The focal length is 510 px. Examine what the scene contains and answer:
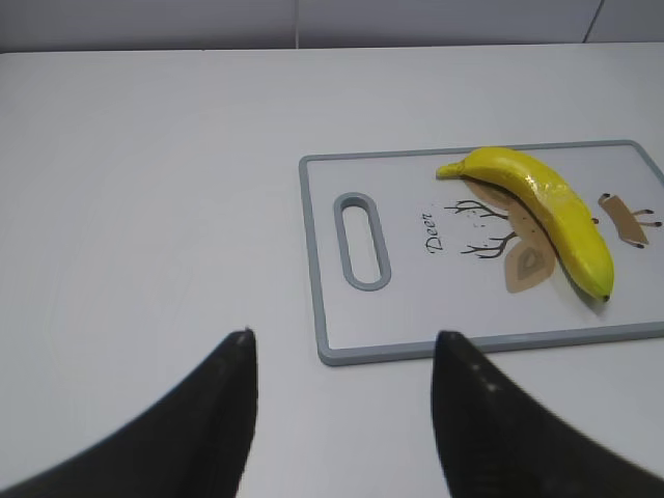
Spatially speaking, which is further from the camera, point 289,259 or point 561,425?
point 289,259

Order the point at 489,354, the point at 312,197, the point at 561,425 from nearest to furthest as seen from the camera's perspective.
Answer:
the point at 561,425, the point at 489,354, the point at 312,197

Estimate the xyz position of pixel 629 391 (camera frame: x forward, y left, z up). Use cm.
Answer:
(37.0, -21.2, -11.3)

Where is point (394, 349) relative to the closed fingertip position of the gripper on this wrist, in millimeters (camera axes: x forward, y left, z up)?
(263, -43, -53)

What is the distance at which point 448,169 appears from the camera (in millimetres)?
503

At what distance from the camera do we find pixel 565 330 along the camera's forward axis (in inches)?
15.53

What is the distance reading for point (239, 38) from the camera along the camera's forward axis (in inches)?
26.58

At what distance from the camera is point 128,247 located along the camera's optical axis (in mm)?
447

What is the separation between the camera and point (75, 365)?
1.226ft

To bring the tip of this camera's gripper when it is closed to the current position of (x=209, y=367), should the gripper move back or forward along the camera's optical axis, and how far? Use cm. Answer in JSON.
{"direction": "back", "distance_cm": 2.3}

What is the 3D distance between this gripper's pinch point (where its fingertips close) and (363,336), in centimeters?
27.4

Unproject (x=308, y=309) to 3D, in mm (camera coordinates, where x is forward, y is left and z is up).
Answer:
(409, 21, -60)

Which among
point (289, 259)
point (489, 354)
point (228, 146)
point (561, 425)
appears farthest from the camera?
point (228, 146)

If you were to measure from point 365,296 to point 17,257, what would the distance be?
11.72 inches

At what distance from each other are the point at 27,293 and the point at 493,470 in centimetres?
43.1

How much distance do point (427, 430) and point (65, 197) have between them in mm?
385

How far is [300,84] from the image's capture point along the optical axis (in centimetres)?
62.0

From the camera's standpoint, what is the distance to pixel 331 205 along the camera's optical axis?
481 millimetres

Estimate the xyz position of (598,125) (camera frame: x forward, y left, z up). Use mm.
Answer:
(575, -295, 123)

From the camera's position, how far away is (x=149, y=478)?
0.064 metres

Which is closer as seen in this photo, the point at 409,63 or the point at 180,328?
the point at 180,328

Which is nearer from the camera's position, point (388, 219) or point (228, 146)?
point (388, 219)

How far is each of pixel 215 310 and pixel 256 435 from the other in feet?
0.347

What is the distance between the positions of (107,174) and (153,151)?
2.01 inches

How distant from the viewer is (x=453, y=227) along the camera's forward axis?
464 millimetres

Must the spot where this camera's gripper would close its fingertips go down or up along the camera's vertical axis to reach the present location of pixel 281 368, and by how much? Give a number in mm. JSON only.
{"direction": "down", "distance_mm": 66}

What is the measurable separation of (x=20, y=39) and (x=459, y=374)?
0.745 m
